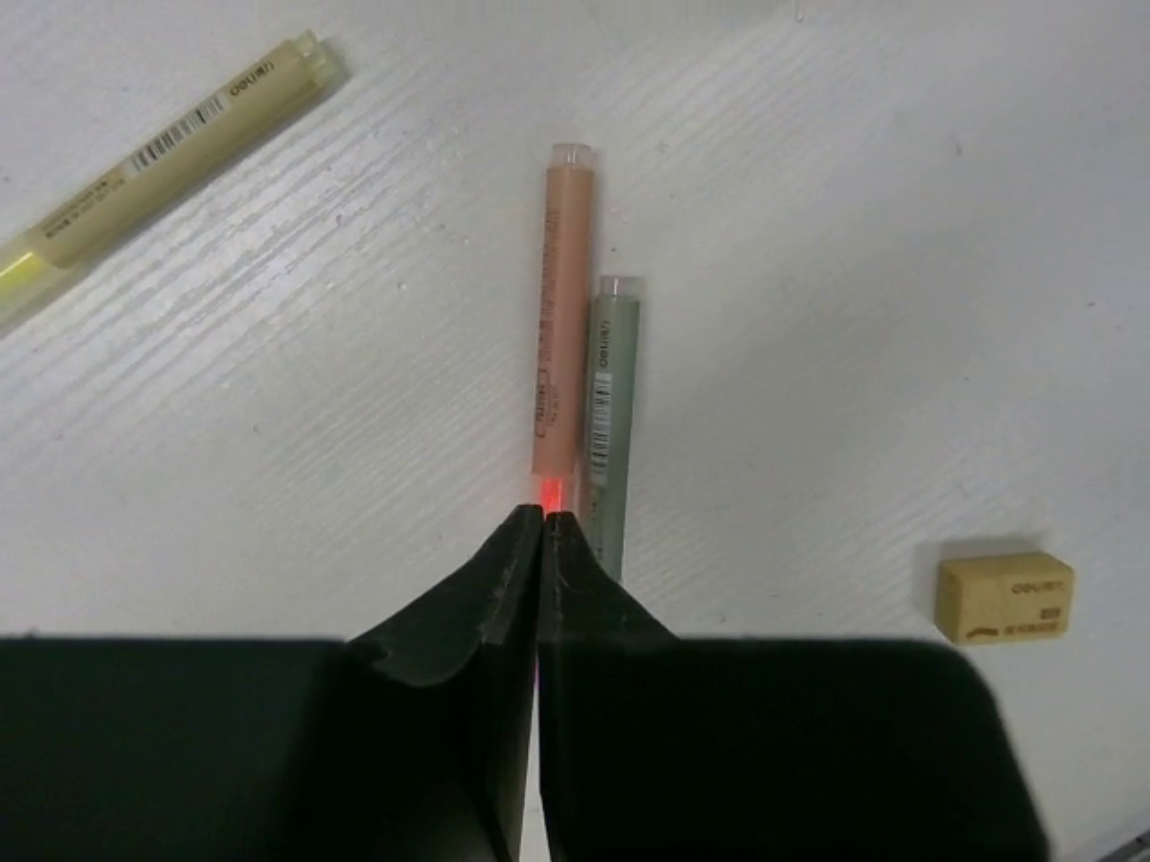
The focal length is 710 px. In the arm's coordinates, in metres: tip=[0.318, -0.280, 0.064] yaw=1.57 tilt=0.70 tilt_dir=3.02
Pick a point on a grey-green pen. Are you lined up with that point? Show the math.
Grey-green pen: pixel (613, 340)
Going straight down, the gripper lands at: (532, 478)
Gap right in the image ~ 0.020 m
Gap up in the image ~ 0.037 m
Image right, in the arm's axes = (cos(yaw), sin(yaw)) = (cos(1.57), sin(1.57)) = (0.001, 1.000)
Image up, in the arm's axes = (-sin(yaw), cos(yaw)) = (-1.000, 0.001)
Move = gap right * image right + gap up * image up = 0.020 * (0.001, 1.000) + 0.037 * (-1.000, 0.001) = (-0.037, 0.020) m
New position = tip + move = (0.318, -0.280) + (-0.037, 0.020) = (0.281, -0.260) m
Length of the move = sqrt((-0.037)**2 + 0.020**2) = 0.042 m
Lined up (within 0.02 m)? 0.042 >= 0.02, so no
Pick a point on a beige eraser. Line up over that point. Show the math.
Beige eraser: pixel (992, 600)
Going straight down, the gripper lands at: (532, 478)
Gap right in the image ~ 0.127 m
Gap up in the image ~ -0.034 m
Image right, in the arm's axes = (cos(yaw), sin(yaw)) = (cos(1.57), sin(1.57)) = (0.001, 1.000)
Image up, in the arm's axes = (-sin(yaw), cos(yaw)) = (-1.000, 0.001)
Move = gap right * image right + gap up * image up = 0.127 * (0.001, 1.000) + (-0.034) * (-1.000, 0.001) = (0.034, 0.127) m
New position = tip + move = (0.318, -0.280) + (0.034, 0.127) = (0.352, -0.153) m
Length of the move = sqrt(0.034**2 + 0.127**2) = 0.131 m
Already lined up (within 0.02 m)? 0.131 >= 0.02, so no
